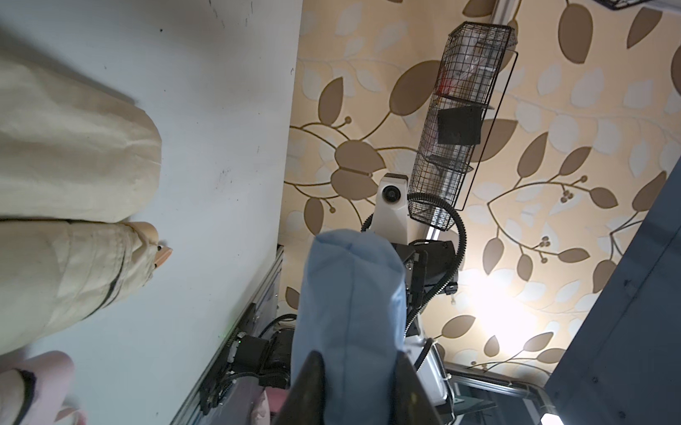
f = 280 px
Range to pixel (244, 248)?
I'd say 20.7 inches.

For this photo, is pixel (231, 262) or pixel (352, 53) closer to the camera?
That would be pixel (231, 262).

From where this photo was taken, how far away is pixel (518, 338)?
Close to 32.9 inches.

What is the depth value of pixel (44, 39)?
I'd say 6.5 inches.

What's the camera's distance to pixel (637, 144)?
23.9 inches.

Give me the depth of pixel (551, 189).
I'd estimate 26.4 inches.

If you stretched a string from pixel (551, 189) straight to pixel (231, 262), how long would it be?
Roughly 29.6 inches.

